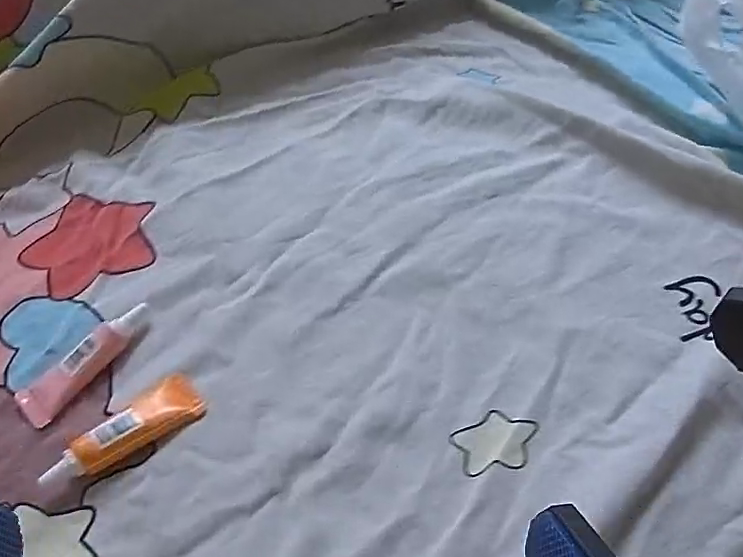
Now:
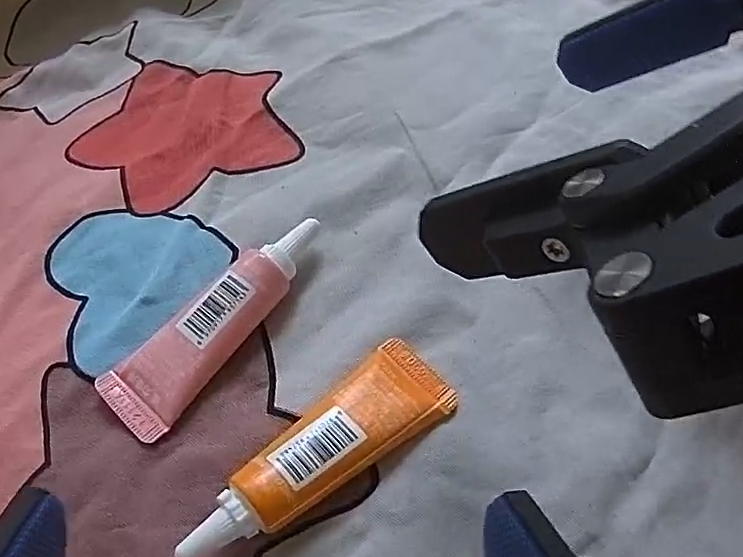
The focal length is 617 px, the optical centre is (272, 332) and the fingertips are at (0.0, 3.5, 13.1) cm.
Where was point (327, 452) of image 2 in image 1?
[120, 430]
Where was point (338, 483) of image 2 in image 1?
[128, 449]
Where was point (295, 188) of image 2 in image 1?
[144, 283]
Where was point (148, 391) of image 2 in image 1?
[42, 400]
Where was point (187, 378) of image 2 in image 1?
[61, 393]
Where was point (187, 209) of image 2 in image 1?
[82, 297]
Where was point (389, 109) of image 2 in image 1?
[210, 229]
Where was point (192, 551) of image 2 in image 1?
[47, 482]
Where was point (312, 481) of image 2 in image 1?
[109, 445]
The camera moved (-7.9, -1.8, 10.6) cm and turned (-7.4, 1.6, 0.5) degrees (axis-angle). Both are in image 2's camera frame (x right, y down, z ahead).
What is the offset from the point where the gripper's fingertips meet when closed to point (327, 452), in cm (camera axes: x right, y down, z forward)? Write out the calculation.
In image 1: (120, 430)
Lens distortion: small
Corrected for the turn = (120, 430) rotated by (7.4, -1.6, -0.5) degrees = (104, 351)
Shift in x = 104 − 327 = -223 px
Pixels from centre = 104 − 272 = -168 px
Depth = (focal length × move right − pixels from centre × move ahead) ÷ shift = (617 × (-7.9) − (-168) × 10.6) ÷ (-223) = (-4874.3 − (-1780.8)) ÷ (-223) = -3093.5 ÷ (-223) = 13.9 cm
Right of the camera = (x − centre x) × depth ÷ focal length = (327 − 272) × 13.9 ÷ 617 = 1.2 cm
Down from the camera = (y − centre y) × depth ÷ focal length = (452 − 332) × 13.9 ÷ 617 = 2.7 cm
Offset = (right, down, depth) − fingertips = (1.2, 2.7, 13.9) − (0.0, 3.5, 13.1) = (1.2, -0.8, 0.8) cm
Would the fingertips close on that exact spot? maybe
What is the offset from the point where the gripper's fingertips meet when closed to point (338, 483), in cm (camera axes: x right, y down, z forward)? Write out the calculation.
In image 1: (128, 449)
Lens distortion: small
Corrected for the turn = (128, 449) rotated by (7.4, -1.6, -0.5) degrees = (113, 370)
Shift in x = 113 − 338 = -225 px
Pixels from centre = 113 − 272 = -159 px
Depth = (focal length × move right − pixels from centre × move ahead) ÷ shift = (617 × (-7.9) − (-159) × 10.6) ÷ (-225) = (-4874.3 − (-1685.4)) ÷ (-225) = -3188.9 ÷ (-225) = 14.2 cm
Right of the camera = (x − centre x) × depth ÷ focal length = (338 − 272) × 14.2 ÷ 617 = 1.5 cm
Down from the camera = (y − centre y) × depth ÷ focal length = (483 − 332) × 14.2 ÷ 617 = 3.5 cm
Offset = (right, down, depth) − fingertips = (1.5, 3.5, 14.2) − (0.0, 3.5, 13.1) = (1.5, 0.0, 1.1) cm
Would the fingertips close on that exact spot? maybe
